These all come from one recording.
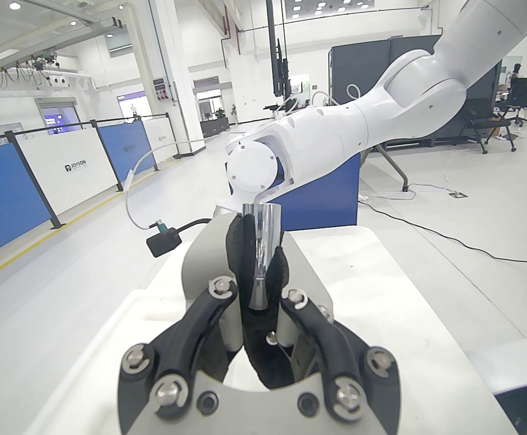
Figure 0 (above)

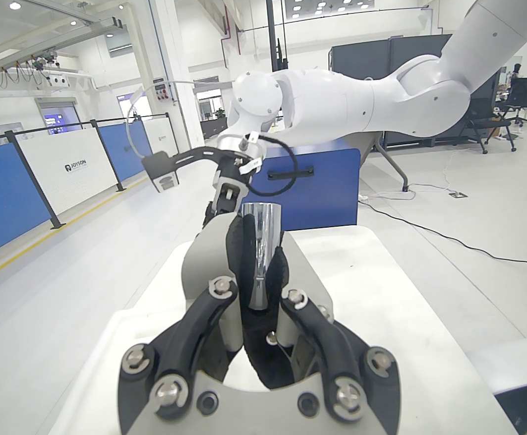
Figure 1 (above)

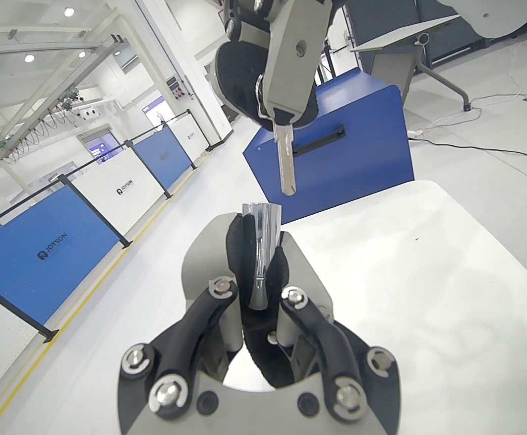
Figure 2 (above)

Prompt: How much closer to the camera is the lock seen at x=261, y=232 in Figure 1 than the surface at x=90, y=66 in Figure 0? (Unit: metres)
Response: 5.57 m

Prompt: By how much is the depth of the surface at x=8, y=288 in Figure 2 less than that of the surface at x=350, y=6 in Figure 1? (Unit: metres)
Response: 3.94 m

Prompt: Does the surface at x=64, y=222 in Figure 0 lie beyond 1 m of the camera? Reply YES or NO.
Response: YES

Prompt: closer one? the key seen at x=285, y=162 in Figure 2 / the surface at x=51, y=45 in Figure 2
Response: the key seen at x=285, y=162 in Figure 2

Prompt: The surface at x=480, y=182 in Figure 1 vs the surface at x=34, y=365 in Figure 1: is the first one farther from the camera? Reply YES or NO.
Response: YES

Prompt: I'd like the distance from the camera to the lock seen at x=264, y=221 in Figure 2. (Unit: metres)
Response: 0.11 m

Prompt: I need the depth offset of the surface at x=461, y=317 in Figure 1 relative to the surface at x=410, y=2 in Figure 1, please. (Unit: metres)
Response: -4.90 m

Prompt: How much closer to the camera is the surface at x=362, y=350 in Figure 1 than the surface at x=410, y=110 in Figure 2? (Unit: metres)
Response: 2.46 m

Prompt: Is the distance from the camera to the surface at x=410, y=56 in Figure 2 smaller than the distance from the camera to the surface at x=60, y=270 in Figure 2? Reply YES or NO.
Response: YES

